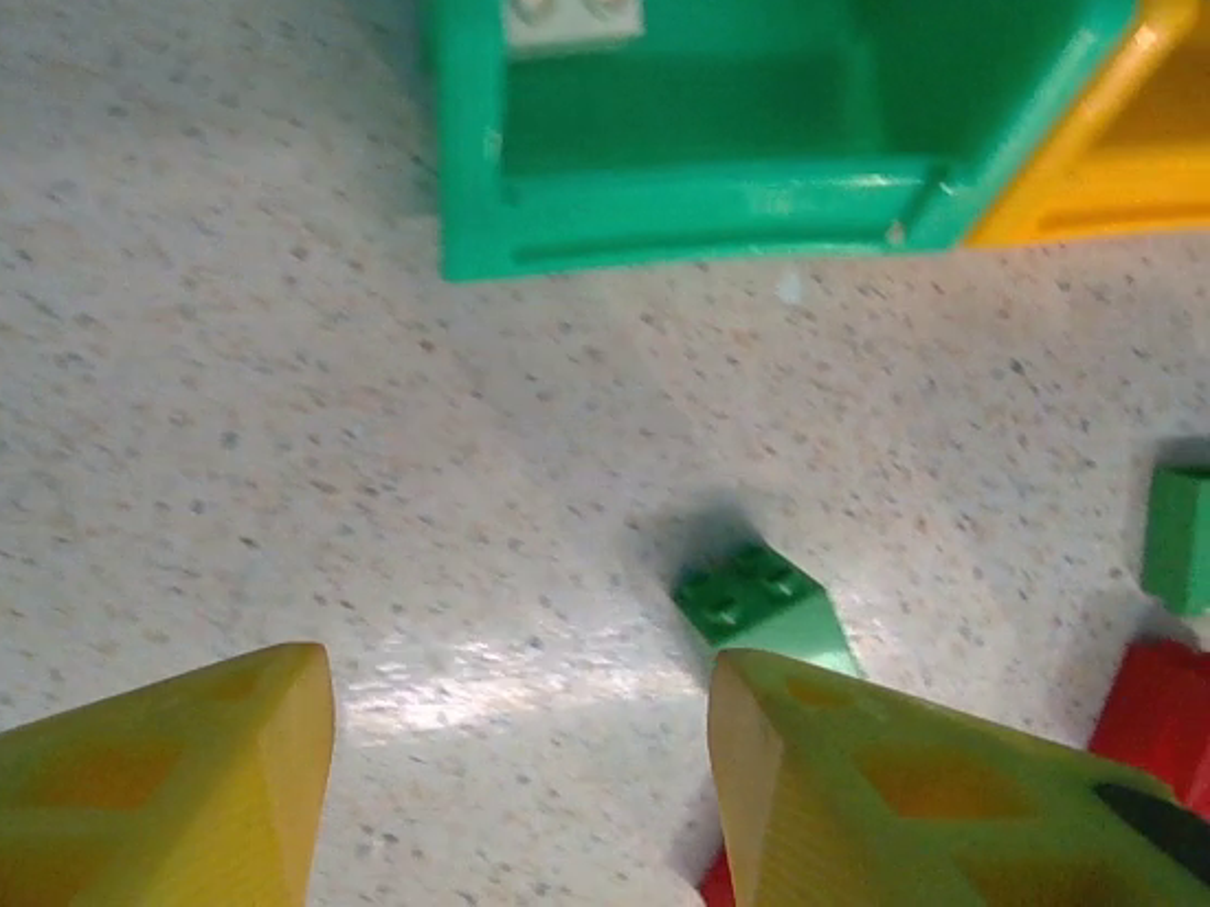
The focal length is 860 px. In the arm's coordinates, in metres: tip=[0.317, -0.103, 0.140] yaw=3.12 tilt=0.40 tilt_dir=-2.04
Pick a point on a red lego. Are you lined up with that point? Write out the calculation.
Red lego: at (1154, 725)
Going straight down, the gripper lands at: (432, 455)
Offset right in the image ≈ 0.207 m
Offset up in the image ≈ -0.086 m
Image right, in the arm's axes = (cos(yaw), sin(yaw)) = (cos(3.12), sin(3.12)) = (-1.000, 0.022)
Image up, in the arm's axes = (-sin(yaw), cos(yaw)) = (-0.022, -1.000)
Move = offset right × image right + offset up × image up = 0.207 × (-1.000, 0.022) + (-0.086) × (-0.022, -1.000) = (-0.205, 0.091) m
Target = tip + move = (0.317, -0.103) + (-0.205, 0.091) = (0.112, -0.012) m
Length of the move = √((-0.205)² + 0.091²) = 0.224 m
Lined up (within 0.02 m)? 0.224 ≥ 0.02, so no
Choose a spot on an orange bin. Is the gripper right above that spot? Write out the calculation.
Orange bin: at (1125, 165)
Going straight down, the gripper lands at: (432, 455)
Offset right in the image ≈ 0.152 m
Offset up in the image ≈ 0.069 m
Image right, in the arm's axes = (cos(yaw), sin(yaw)) = (cos(3.12), sin(3.12)) = (-1.000, 0.022)
Image up, in the arm's axes = (-sin(yaw), cos(yaw)) = (-0.022, -1.000)
Move = offset right × image right + offset up × image up = 0.152 × (-1.000, 0.022) + 0.069 × (-0.022, -1.000) = (-0.154, -0.066) m
Target = tip + move = (0.317, -0.103) + (-0.154, -0.066) = (0.163, -0.169) m
Length of the move = √((-0.154)² + (-0.066)²) = 0.168 m
Lined up (within 0.02 m)? 0.168 ≥ 0.02, so no
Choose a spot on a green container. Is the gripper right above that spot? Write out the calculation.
Green container: at (850, 104)
Going straight down, the gripper lands at: (432, 455)
Offset right in the image ≈ 0.104 m
Offset up in the image ≈ 0.087 m
Image right, in the arm's axes = (cos(yaw), sin(yaw)) = (cos(3.12), sin(3.12)) = (-1.000, 0.022)
Image up, in the arm's axes = (-sin(yaw), cos(yaw)) = (-0.022, -1.000)
Move = offset right × image right + offset up × image up = 0.104 × (-1.000, 0.022) + 0.087 × (-0.022, -1.000) = (-0.106, -0.085) m
Target = tip + move = (0.317, -0.103) + (-0.106, -0.085) = (0.211, -0.188) m
Length of the move = √((-0.106)² + (-0.085)²) = 0.136 m
Lined up (within 0.02 m)? 0.136 ≥ 0.02, so no
